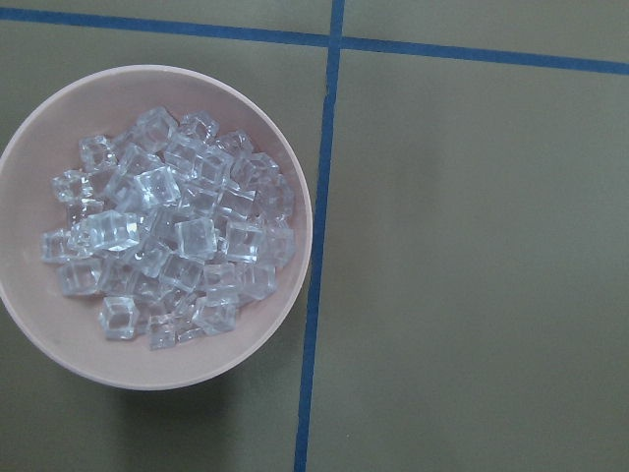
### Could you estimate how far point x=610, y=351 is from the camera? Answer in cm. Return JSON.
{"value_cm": 39}

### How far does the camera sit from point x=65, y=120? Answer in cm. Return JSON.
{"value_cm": 30}

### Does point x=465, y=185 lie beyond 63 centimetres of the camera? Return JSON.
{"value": false}

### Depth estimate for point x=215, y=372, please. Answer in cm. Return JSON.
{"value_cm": 28}

